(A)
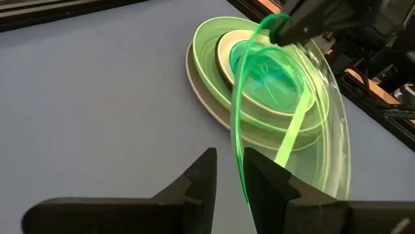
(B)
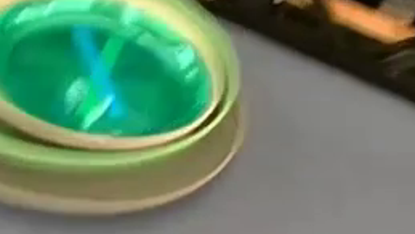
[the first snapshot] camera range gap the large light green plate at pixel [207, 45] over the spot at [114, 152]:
11.4 cm
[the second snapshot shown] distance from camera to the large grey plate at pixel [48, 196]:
28.7 cm
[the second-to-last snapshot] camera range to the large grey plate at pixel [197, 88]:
29.8 cm
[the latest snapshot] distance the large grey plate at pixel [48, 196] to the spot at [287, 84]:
27.1 cm
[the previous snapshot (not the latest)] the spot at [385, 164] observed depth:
39.3 cm
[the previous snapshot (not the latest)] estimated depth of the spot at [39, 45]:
26.4 cm
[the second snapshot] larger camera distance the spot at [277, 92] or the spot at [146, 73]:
The spot at [277, 92]
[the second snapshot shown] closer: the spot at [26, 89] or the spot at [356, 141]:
The spot at [26, 89]
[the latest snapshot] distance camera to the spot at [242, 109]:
41.2 cm
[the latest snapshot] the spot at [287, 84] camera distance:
49.2 cm
